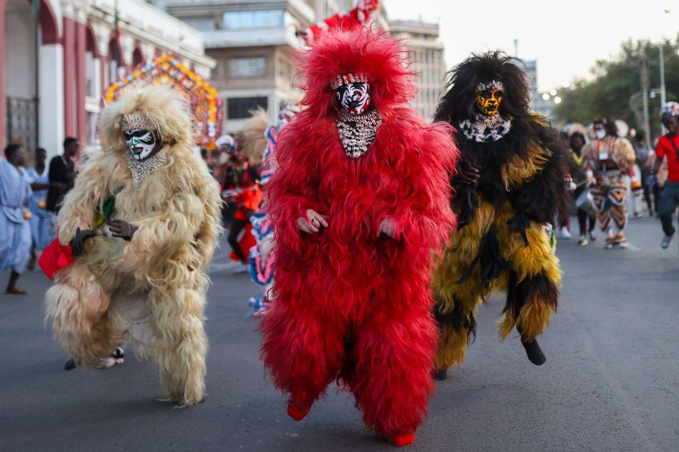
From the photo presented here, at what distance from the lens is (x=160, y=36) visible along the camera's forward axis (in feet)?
117

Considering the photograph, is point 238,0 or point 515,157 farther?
point 238,0

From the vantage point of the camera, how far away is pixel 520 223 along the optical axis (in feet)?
17.7

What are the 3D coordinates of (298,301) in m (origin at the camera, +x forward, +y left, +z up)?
(4.43, 0.22, -0.41)

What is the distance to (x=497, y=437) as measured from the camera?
456 centimetres

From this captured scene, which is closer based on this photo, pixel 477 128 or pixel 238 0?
pixel 477 128

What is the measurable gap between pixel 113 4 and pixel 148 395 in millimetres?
27302

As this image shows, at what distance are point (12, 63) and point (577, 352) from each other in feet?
80.8

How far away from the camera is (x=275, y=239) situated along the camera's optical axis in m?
4.61

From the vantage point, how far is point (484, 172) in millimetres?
5453

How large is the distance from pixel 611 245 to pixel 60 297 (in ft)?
37.0

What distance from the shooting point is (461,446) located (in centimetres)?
442

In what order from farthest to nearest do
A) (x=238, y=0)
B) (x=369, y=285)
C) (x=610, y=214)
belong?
(x=238, y=0), (x=610, y=214), (x=369, y=285)

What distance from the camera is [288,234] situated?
174 inches

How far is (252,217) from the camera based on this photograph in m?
9.12

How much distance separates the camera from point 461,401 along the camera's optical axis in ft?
17.4

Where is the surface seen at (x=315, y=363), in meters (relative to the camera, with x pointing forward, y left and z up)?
(4.35, 0.13, -0.73)

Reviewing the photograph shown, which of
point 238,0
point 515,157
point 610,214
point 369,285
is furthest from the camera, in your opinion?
point 238,0

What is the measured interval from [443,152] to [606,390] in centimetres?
213

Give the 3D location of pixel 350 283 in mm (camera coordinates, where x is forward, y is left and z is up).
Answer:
(4383, -58, -306)

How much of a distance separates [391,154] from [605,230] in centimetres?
1124

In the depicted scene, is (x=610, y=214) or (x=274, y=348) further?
(x=610, y=214)

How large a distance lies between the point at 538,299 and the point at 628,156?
30.4 ft
